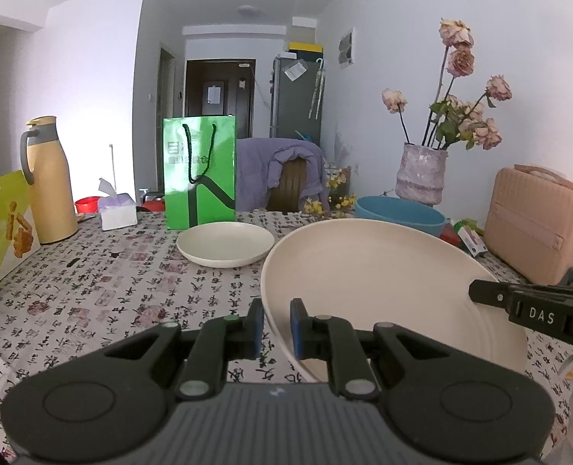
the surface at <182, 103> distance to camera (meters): 4.52
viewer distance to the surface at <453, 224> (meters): 0.69
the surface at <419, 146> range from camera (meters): 0.69
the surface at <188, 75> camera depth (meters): 4.47
